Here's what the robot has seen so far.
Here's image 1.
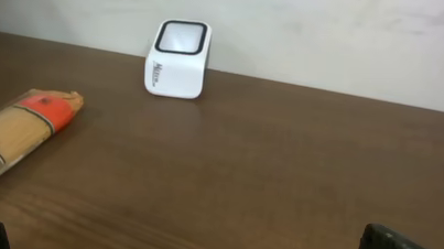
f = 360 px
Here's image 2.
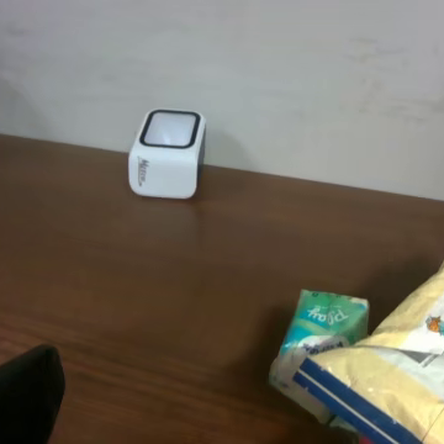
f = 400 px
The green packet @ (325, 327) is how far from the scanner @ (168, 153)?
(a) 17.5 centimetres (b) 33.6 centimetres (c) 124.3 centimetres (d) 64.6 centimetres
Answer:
(b) 33.6 centimetres
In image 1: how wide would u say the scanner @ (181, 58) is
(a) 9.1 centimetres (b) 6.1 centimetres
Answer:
(a) 9.1 centimetres
